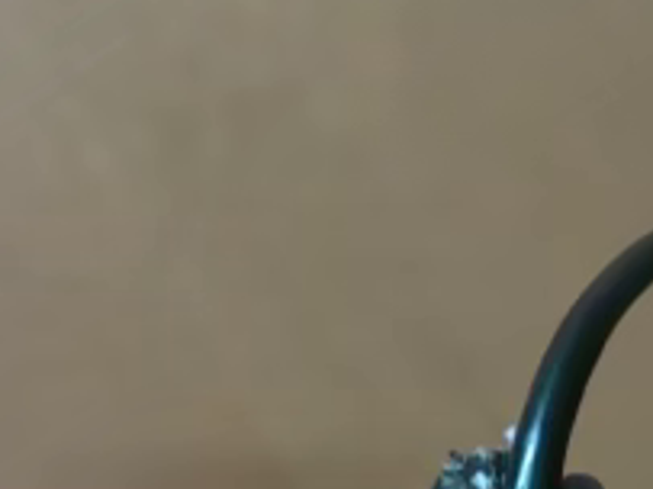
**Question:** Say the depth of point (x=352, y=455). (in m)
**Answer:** Depth: 0.519 m.

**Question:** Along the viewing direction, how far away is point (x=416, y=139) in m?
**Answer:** 0.373 m, roughly.

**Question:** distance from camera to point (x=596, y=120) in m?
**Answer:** Point (x=596, y=120) sits about 0.316 m away.

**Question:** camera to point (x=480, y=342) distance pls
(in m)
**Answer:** That's 0.415 m.

